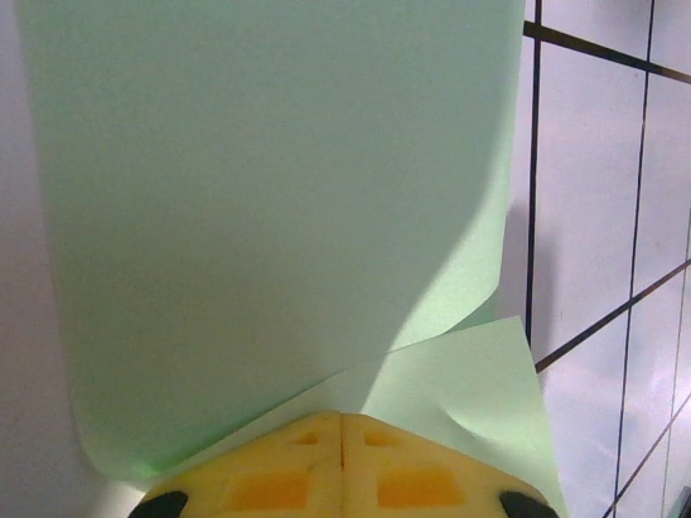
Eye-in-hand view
What's the distance to the point at (666,444) from the camera position?
1) 31 centimetres
2) 60 centimetres
1
For this image, is the point at (372,465) less than 10 centimetres away from the camera?
1) Yes
2) No
1
I'm wondering how far the point at (372,465) is from the sheet at (267,178).
1) 7 centimetres
2) 5 centimetres
2
What's the camera depth reading for the sheet at (267,178)?
1) 8 centimetres
2) 1 centimetre
3) 2 centimetres
4) 4 centimetres
1
From this vantage point, how far off is the point at (409,119)?
1) 10 centimetres
2) 4 centimetres
3) 6 centimetres
1
Range to the point at (266,160)?
1) 16 centimetres
2) 8 centimetres
2
Quick check: how far is the point at (452,324) from the point at (409,119)?
1) 5 centimetres
2) 2 centimetres
1
